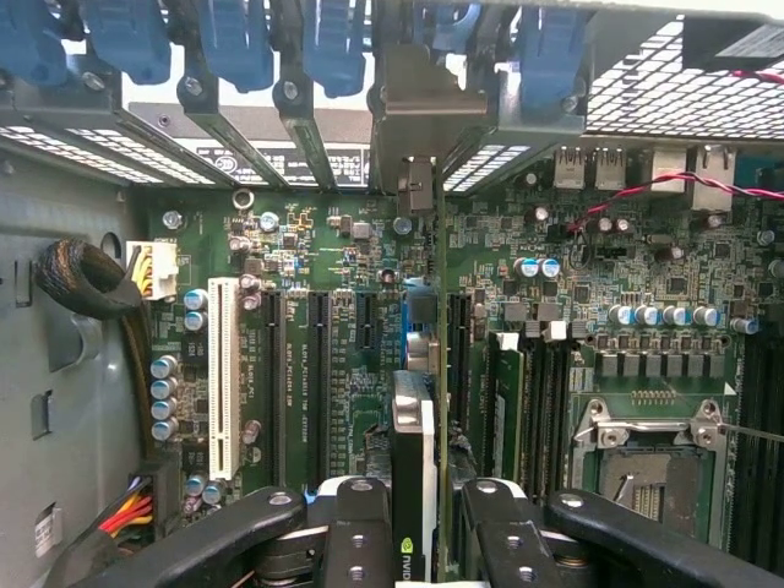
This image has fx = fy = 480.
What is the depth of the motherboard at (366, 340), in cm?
22.2
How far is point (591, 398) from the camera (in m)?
0.224
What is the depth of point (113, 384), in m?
0.195
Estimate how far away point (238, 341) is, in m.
0.212
